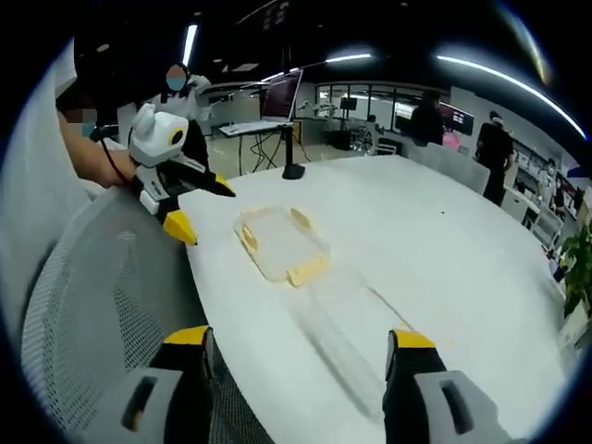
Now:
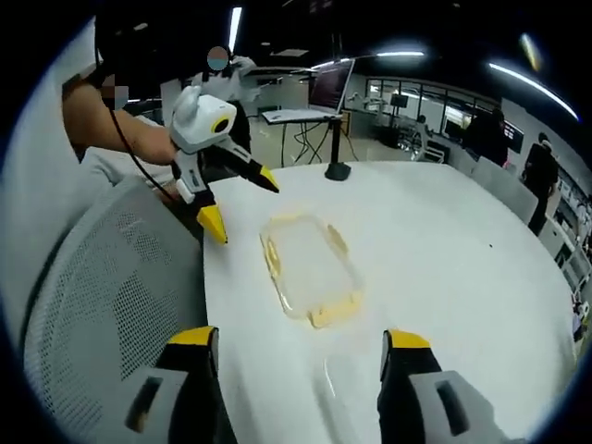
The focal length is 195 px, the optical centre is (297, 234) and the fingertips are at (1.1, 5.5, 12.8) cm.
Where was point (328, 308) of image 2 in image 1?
[302, 269]
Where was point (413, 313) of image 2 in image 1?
[378, 265]
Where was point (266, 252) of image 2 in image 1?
[242, 237]
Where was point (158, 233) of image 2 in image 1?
[139, 240]
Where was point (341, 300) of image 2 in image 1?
[312, 262]
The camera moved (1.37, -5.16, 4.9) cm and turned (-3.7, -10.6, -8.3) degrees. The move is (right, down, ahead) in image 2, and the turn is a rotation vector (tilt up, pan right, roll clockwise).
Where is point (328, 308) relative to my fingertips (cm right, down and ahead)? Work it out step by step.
Same point in image 1: (302, 269)
Lens distortion: too large to triangulate
Depth by eye ~ 21.0 cm
Right of the camera ~ 3.6 cm
Down from the camera ~ 8.5 cm
From the fingertips = (right, down, depth) - fingertips = (3.6, 8.5, 21.0) - (1.1, 5.5, 12.8) = (2.5, 3.0, 8.2) cm
Between the fingers? no
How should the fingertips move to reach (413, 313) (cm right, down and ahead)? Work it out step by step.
Same point in image 1: (378, 265)
Lens distortion: too large to triangulate
Depth by eye ~ 20.3 cm
Right of the camera ~ 14.8 cm
Down from the camera ~ 10.1 cm
From the fingertips = (right, down, depth) - fingertips = (14.8, 10.1, 20.3) - (1.1, 5.5, 12.8) = (13.7, 4.6, 7.5) cm
Between the fingers? no
